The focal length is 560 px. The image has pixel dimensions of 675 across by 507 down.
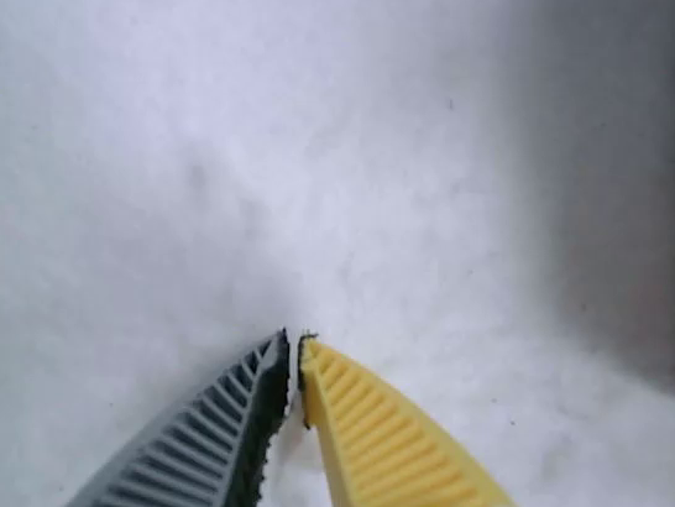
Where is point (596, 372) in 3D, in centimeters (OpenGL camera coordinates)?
(6.2, -2.8, -13.3)

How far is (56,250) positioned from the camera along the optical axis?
0.14 metres

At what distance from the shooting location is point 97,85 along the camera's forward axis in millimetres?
133

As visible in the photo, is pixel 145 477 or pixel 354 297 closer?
pixel 145 477

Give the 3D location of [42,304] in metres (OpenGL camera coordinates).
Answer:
(-0.074, -0.013, -0.140)

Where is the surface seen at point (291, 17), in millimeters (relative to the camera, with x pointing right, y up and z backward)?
(-11, 54, -129)

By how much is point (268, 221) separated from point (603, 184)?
7.8cm

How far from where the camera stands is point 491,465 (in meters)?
0.14

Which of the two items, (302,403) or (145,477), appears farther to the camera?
(302,403)

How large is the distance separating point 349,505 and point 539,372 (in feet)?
0.22

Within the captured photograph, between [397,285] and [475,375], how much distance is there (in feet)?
0.10

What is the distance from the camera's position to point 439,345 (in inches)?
5.30

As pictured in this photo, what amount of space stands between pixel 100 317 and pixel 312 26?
0.09 meters

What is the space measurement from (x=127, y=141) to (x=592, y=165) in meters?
0.11

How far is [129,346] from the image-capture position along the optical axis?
14.0 cm

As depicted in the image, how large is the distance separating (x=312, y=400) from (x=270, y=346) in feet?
0.05

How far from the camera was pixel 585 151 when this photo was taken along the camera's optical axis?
12.8cm

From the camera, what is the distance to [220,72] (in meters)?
0.13

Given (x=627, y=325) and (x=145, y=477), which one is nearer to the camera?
(x=145, y=477)

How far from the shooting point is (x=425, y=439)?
98mm

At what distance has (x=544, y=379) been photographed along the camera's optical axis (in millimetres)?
134
